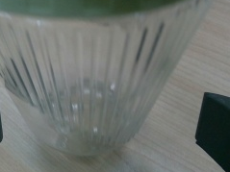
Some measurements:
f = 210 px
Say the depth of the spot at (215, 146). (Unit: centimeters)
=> It's roughly 8.8 centimeters from the lens.
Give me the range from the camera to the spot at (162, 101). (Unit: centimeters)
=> I'd estimate 17.3 centimeters.
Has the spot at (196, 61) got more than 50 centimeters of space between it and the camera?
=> no
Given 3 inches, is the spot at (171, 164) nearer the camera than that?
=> no
